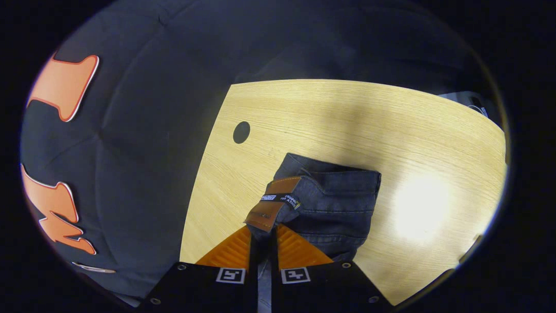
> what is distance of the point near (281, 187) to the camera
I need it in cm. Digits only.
15.8
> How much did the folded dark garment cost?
The photo doesn't show a price, so I can't tell.
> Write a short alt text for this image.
Wide-angle view of a gripper reaching a folded dark garment on a light wooden table.
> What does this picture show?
A gripper with orange fingers is at a piece of folded dark fabric with a brown patch, on a light wood-grain table surrounded by black material with orange letters on the left.
